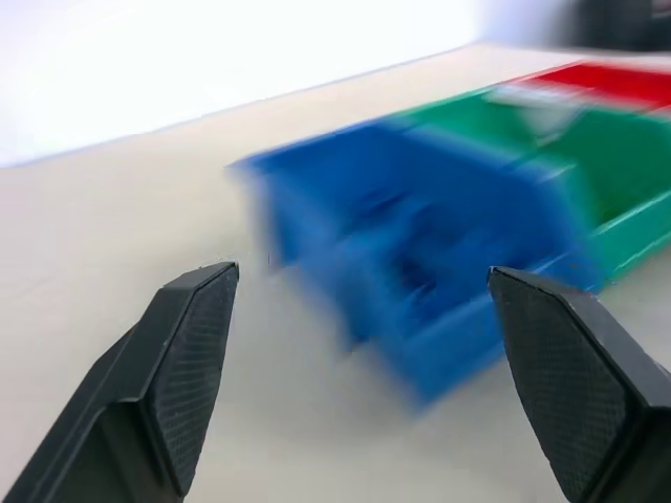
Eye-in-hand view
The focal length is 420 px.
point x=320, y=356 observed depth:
21.7 centimeters
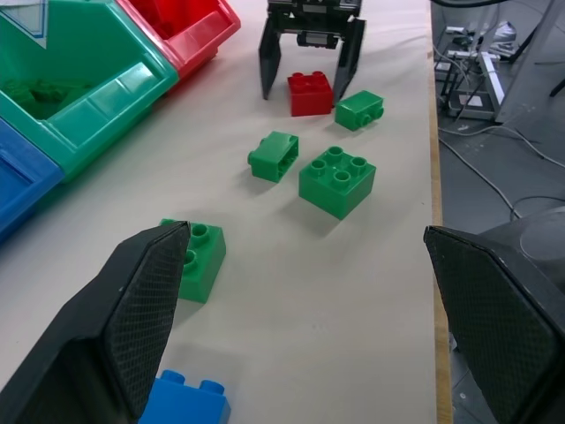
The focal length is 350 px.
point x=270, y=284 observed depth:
16.6 centimeters
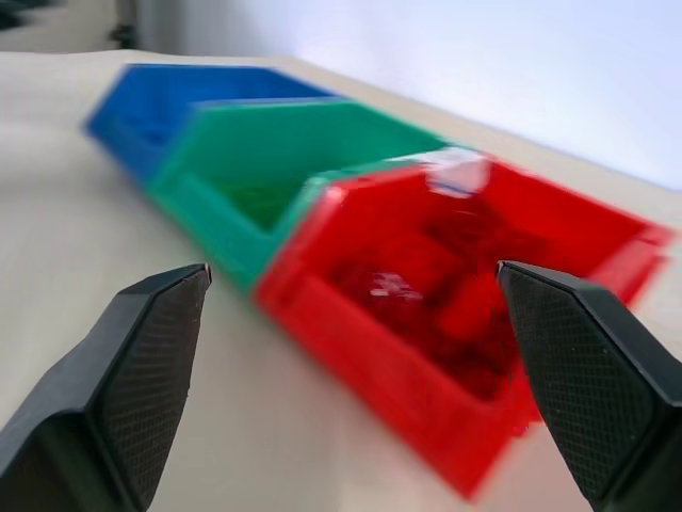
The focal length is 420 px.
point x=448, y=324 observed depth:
19.5 centimeters
